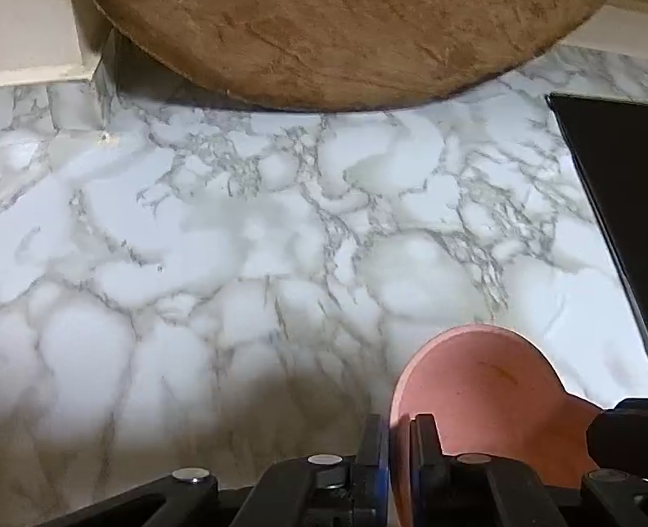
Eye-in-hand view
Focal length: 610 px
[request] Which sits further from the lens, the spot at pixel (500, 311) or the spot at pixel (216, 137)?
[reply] The spot at pixel (216, 137)
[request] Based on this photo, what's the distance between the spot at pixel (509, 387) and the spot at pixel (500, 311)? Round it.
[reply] 20 cm
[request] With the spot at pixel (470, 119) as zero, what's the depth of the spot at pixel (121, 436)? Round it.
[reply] -16 cm
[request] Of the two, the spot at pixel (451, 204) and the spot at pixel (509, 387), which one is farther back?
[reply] The spot at pixel (451, 204)
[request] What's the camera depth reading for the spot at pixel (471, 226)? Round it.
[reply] 39 cm
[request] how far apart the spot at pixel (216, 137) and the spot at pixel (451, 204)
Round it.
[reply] 17 cm
